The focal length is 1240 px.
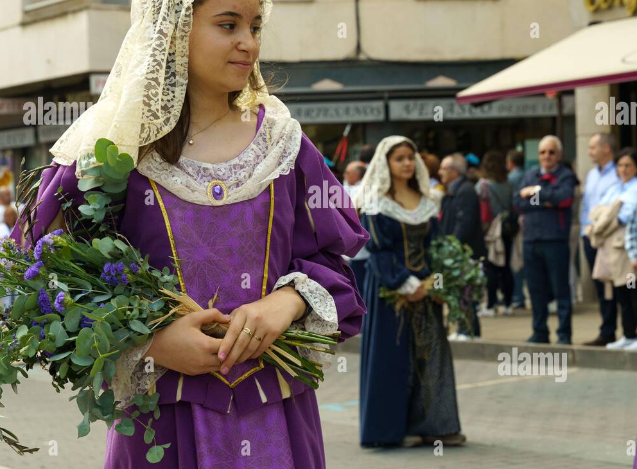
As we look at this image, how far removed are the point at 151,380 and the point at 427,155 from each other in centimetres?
1099

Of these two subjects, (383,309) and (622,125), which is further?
(622,125)

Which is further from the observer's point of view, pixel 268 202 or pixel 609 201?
pixel 609 201

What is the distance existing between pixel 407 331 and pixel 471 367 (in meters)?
3.78

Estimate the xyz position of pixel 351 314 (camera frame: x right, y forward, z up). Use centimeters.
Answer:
(9, 324, -21)

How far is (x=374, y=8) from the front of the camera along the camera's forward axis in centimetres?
2173

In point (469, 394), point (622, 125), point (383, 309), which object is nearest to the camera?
point (383, 309)

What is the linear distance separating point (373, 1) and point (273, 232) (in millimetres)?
19083

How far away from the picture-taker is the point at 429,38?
21.8 meters

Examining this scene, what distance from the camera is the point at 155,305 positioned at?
9.55 feet

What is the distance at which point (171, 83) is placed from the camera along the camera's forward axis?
312 cm

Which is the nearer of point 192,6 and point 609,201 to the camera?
point 192,6

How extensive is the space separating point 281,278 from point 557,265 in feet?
31.4

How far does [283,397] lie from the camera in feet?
10.2

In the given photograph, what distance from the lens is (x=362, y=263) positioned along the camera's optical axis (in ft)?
38.5

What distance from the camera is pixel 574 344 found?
40.4 feet

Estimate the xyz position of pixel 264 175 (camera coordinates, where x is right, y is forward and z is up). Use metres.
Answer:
(-0.13, 3.12, 0.15)

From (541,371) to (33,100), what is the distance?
16.3 metres

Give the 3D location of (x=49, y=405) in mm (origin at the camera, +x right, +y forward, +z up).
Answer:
(-2249, 10437, -1433)

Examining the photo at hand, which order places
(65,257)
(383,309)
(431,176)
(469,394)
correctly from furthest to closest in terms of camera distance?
(431,176), (469,394), (383,309), (65,257)

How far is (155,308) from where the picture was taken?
2905 millimetres

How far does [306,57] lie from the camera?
21914mm

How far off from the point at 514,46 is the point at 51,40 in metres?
8.78
